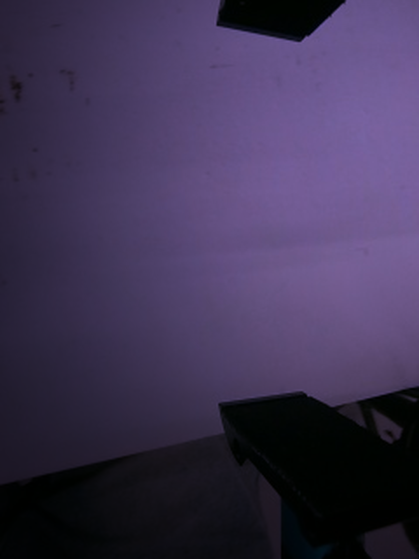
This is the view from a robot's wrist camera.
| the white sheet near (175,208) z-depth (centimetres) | 24.3 |
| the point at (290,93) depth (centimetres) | 24.9 |
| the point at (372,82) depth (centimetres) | 25.5 |
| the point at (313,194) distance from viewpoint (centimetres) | 25.2 |
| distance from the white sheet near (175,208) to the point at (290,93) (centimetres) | 11.1 |
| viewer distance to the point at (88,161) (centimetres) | 23.6 |
